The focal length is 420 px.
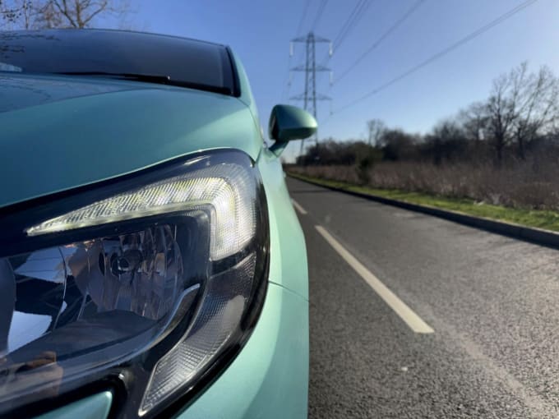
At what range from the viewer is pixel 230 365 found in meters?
0.78

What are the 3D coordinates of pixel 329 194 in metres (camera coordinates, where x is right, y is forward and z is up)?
(2.34, 19.88, 0.71)

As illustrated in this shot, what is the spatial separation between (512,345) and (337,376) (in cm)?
125

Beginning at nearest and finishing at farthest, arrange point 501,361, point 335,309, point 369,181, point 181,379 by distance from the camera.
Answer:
point 181,379
point 501,361
point 335,309
point 369,181

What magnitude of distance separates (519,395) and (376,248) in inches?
160

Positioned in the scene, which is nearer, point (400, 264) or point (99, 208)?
point (99, 208)

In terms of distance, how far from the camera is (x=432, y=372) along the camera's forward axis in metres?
2.41

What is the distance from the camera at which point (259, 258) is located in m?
0.92

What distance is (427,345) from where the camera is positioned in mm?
2783

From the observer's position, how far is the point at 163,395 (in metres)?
0.71

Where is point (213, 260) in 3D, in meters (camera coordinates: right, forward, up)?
(-0.13, 0.82, -0.10)

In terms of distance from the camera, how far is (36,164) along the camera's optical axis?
78 centimetres

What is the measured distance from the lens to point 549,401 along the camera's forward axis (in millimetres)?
2080

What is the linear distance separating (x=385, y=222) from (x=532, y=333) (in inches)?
252

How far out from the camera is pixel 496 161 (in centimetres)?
1445

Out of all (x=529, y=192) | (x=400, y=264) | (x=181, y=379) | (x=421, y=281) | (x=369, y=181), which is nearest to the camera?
(x=181, y=379)

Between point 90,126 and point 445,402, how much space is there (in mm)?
2055

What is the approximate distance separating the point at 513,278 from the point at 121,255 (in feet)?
15.1

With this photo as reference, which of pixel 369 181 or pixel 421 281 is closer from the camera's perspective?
pixel 421 281

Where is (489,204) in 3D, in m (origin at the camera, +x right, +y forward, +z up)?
(6.51, 13.10, 0.17)

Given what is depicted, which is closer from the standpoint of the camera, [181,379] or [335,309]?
[181,379]

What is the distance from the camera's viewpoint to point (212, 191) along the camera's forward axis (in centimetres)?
87

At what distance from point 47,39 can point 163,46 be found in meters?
0.60
